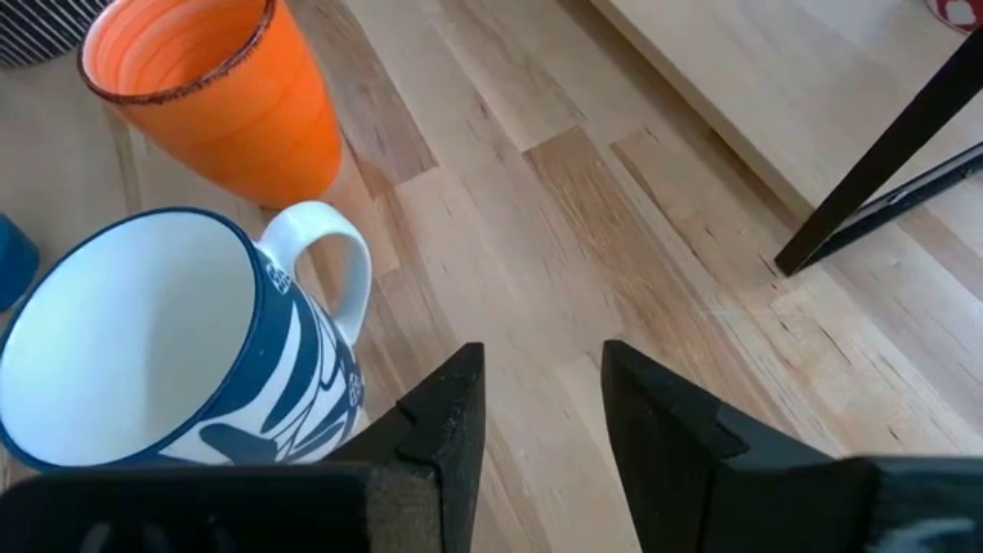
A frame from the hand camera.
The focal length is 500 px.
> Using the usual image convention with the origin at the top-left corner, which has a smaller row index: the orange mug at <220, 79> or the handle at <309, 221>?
the orange mug
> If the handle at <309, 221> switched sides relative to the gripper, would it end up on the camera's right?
yes
